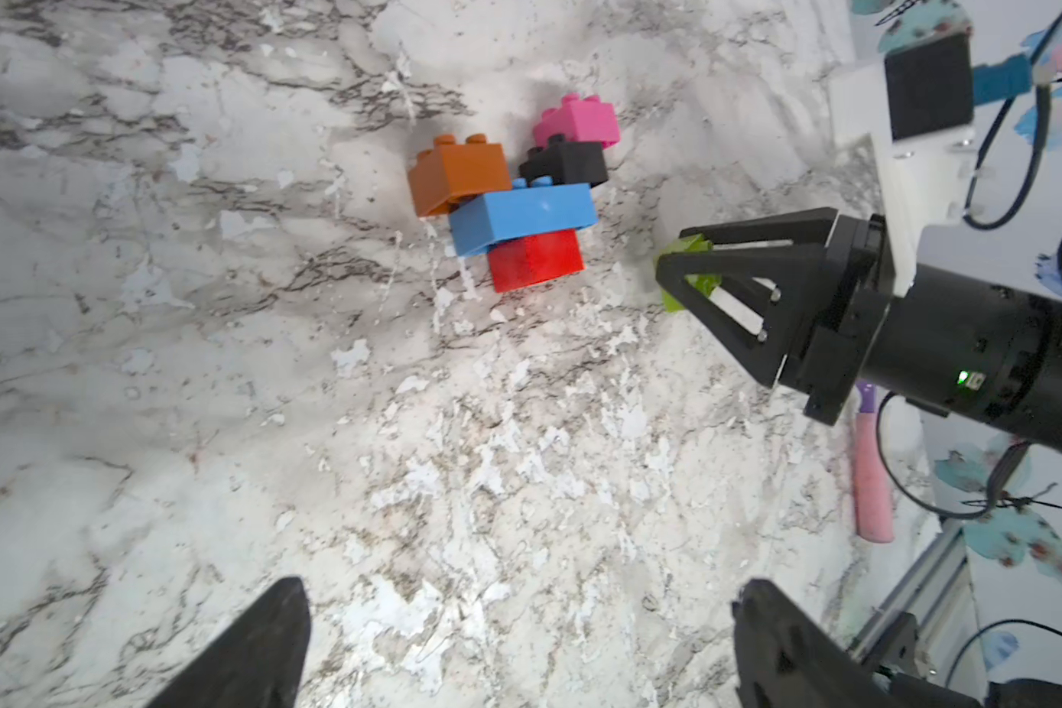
1. How wide do my fingers need to spread to hold the orange brick?
The orange brick is roughly 2.7 centimetres across.
2. Looking at this photo, what's the depth of the orange brick?
In camera coordinates, the orange brick has a depth of 20.7 centimetres.
3. How long is the orange brick, as best you can tell?
Measured along its longest side, the orange brick is about 4.2 centimetres.
